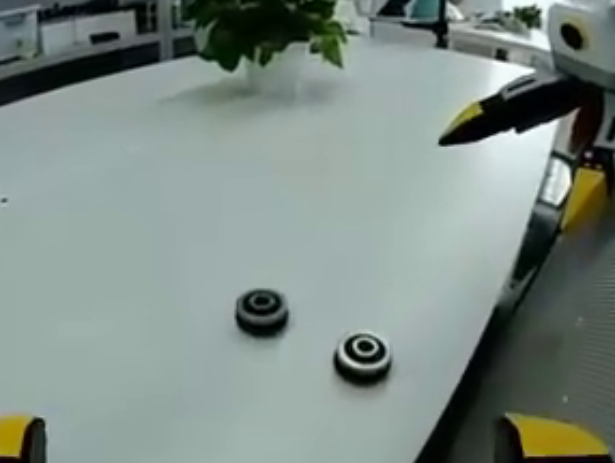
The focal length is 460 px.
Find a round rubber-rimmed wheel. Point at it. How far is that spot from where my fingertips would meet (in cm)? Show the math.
Where the fingertips would meet: pixel (302, 429), depth ≈ 11.6 cm
Round rubber-rimmed wheel: pixel (364, 360), depth ≈ 31.7 cm
Forward = object depth − fingertip depth = 31.7 − 11.6 = 20.1 cm
Right of the fingertips ≈ 5.1 cm
Down from the fingertips ≈ 4.7 cm
Straight-line distance = √(forward² + right² + down²) = √(20.1² + 5.1² + 4.7²) = 21.3 cm
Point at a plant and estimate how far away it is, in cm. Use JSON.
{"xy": [263, 13], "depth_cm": 88.8}
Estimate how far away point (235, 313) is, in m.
0.366
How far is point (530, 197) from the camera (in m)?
0.592
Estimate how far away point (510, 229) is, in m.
0.514
